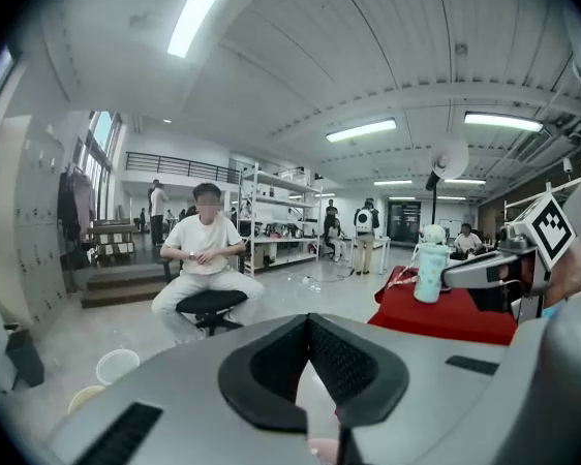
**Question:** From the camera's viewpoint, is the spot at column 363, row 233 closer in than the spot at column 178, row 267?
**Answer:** no

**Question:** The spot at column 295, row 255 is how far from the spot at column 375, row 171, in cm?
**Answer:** 383 cm

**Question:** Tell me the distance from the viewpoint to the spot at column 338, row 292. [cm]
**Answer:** 212 cm

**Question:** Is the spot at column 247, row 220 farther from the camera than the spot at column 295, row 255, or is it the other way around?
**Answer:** the spot at column 295, row 255

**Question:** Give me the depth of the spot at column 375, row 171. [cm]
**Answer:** 453 cm

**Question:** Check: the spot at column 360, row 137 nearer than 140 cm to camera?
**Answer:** no

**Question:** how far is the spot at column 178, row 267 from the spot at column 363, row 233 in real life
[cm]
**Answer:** 340 cm

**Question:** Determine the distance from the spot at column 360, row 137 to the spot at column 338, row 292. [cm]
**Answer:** 312 cm

